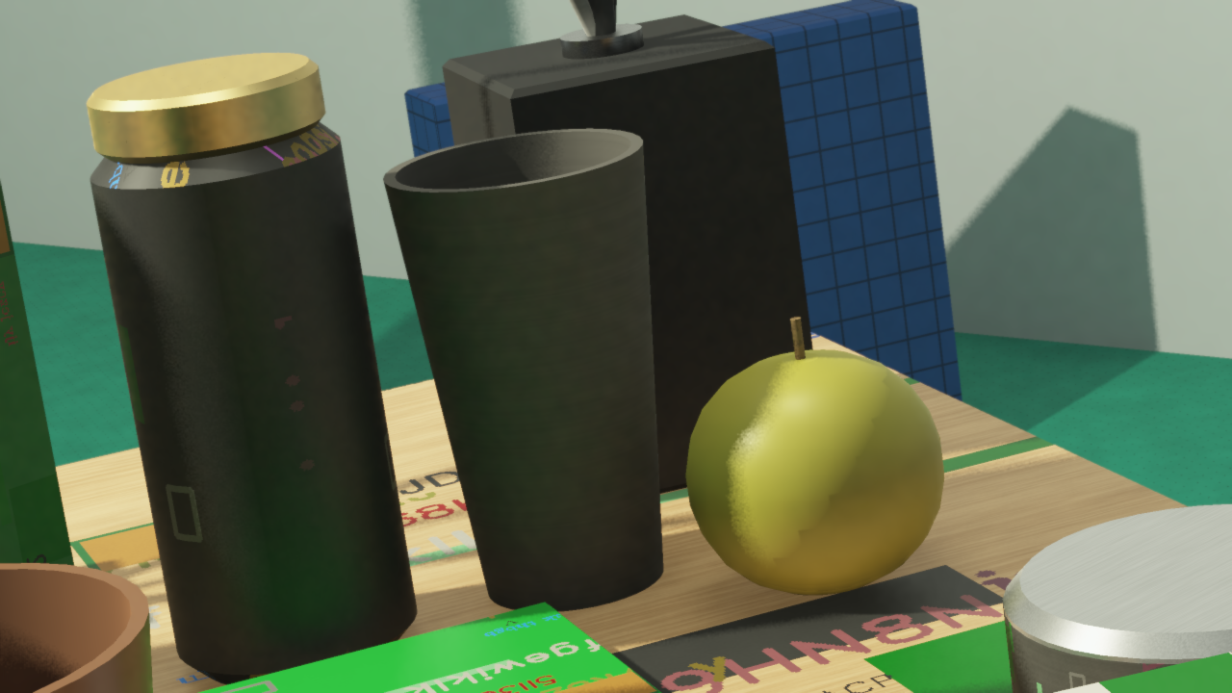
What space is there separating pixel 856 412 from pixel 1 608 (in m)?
0.26

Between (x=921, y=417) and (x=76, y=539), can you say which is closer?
(x=921, y=417)

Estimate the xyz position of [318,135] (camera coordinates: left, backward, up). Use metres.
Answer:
(0.071, -0.756, 0.050)

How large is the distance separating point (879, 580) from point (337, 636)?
13.4 centimetres

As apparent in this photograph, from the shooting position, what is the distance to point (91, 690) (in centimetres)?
50.6

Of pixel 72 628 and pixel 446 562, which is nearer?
pixel 72 628

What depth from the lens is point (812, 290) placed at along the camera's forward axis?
10.220 ft

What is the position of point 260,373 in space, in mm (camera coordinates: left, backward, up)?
(83, -747, -6)

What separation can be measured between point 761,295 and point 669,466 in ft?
0.17

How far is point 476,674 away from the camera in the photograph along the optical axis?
731 mm

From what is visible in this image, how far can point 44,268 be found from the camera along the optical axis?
4749 millimetres

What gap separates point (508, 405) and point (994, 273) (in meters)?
2.90

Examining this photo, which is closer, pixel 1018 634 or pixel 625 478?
pixel 1018 634

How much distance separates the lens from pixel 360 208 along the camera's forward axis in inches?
172.31

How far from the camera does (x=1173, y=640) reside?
630 millimetres

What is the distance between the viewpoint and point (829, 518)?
75.3cm

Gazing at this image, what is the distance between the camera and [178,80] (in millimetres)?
757

